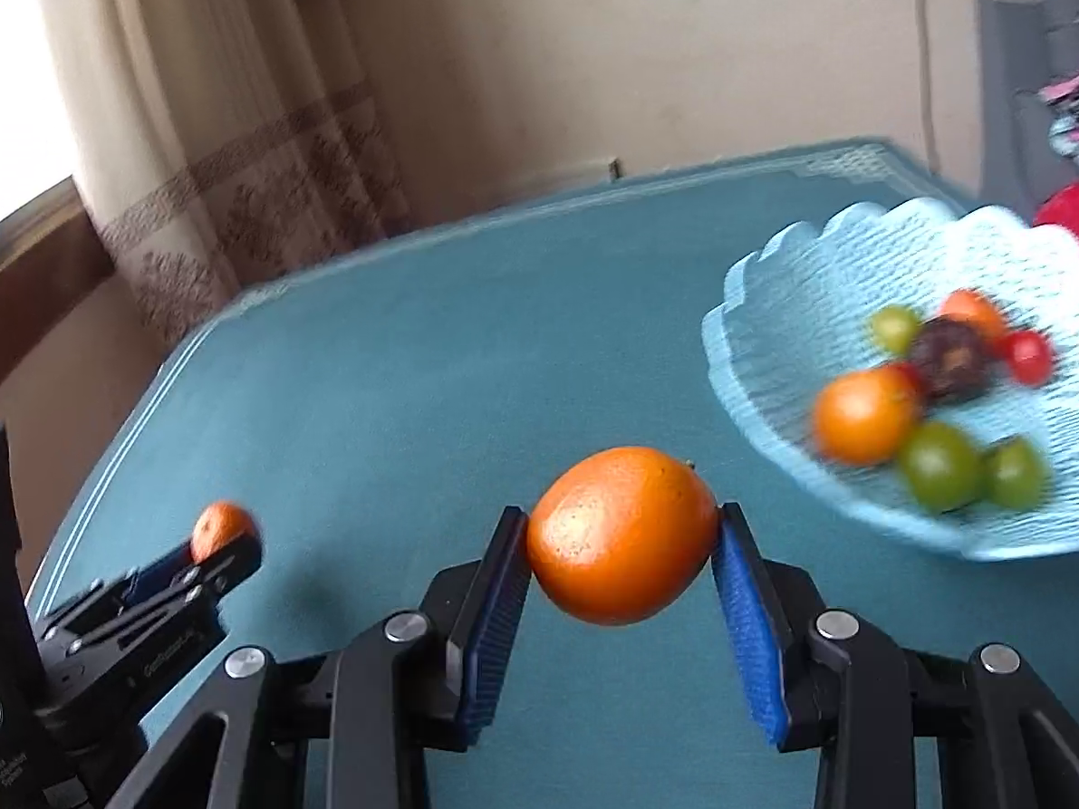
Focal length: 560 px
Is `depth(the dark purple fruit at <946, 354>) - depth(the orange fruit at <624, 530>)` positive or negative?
positive
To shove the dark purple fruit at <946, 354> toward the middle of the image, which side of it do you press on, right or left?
right
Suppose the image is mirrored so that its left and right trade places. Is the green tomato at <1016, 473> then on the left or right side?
left
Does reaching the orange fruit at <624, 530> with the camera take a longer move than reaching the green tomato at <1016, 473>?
no
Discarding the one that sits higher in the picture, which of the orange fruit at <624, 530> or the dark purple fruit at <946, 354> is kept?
the orange fruit
